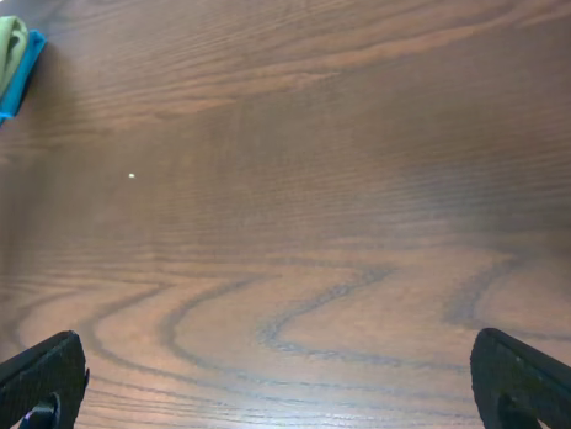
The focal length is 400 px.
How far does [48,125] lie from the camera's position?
51.1cm

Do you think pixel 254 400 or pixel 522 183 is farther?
pixel 254 400

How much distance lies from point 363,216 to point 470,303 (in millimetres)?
96

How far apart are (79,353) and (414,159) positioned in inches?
10.80

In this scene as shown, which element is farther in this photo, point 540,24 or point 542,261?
point 540,24

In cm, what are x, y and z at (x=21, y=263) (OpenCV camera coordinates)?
(-30.7, 5.6, 45.0)

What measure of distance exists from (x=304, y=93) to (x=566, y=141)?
208mm

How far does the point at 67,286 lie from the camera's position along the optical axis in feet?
1.352

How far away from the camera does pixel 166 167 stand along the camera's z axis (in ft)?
1.340

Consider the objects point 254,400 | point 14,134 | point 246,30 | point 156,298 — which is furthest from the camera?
point 14,134

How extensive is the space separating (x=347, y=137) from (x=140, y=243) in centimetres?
22.3

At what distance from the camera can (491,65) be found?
1.022 feet

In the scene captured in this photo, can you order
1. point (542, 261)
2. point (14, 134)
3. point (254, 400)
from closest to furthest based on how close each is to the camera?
point (542, 261)
point (254, 400)
point (14, 134)

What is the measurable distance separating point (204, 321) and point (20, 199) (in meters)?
0.323

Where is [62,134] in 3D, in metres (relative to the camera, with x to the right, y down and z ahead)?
(-0.283, -0.101, 0.493)

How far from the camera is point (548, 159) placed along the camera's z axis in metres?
0.276

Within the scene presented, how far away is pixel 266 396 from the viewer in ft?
0.982

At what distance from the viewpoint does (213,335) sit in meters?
0.331

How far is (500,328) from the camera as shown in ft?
0.843

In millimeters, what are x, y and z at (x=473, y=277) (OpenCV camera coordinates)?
(126, 43, 272)

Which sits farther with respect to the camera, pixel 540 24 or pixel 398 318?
pixel 540 24

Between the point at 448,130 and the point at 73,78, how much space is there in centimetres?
47.7

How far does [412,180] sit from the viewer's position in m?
0.307
